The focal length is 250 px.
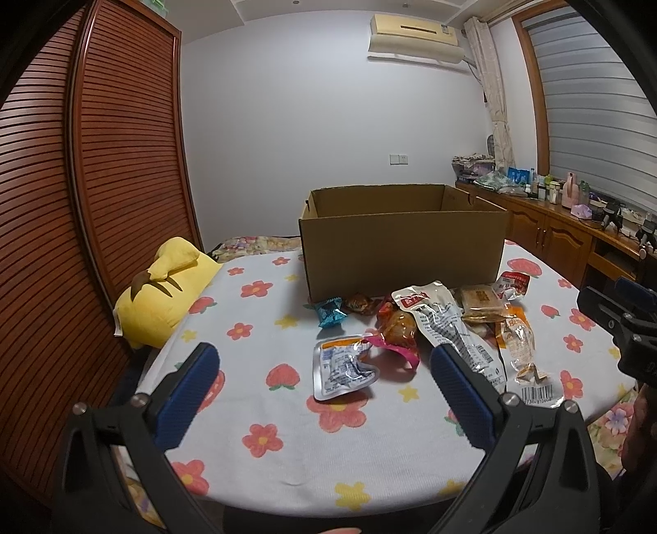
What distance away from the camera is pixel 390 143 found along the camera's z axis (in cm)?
196.2

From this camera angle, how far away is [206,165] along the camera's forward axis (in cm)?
195.2

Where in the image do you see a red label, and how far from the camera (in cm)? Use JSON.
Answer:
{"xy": [413, 300], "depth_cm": 28.6}

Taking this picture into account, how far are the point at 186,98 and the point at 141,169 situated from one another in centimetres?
159.6

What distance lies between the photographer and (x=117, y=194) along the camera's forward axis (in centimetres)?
61.9

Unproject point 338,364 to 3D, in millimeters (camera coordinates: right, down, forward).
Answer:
(13, 90, 238)

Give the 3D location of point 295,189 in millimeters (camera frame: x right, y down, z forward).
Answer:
(-265, -724, 2115)

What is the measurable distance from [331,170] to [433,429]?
2.144 m

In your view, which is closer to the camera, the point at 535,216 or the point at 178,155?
the point at 178,155

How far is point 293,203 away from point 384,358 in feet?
6.783

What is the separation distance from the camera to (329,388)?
0.222 metres

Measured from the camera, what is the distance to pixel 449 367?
89 mm

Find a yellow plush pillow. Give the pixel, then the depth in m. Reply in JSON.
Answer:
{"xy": [164, 287], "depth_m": 0.564}

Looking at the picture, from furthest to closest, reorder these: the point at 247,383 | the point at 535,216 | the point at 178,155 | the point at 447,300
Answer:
1. the point at 535,216
2. the point at 178,155
3. the point at 447,300
4. the point at 247,383

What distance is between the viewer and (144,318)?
1.547 ft

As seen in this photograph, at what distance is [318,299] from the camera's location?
36.1 centimetres

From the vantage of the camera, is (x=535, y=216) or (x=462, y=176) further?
(x=462, y=176)

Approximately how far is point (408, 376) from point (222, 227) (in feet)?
7.597

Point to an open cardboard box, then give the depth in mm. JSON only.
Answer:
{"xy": [405, 246], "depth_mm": 320}

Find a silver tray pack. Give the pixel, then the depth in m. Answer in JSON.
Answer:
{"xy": [340, 369], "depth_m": 0.231}

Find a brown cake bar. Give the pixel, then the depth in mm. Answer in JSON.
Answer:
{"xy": [480, 302], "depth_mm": 267}

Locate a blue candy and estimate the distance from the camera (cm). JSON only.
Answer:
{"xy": [330, 311], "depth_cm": 31.1}

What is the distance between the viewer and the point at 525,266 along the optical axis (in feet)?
1.269
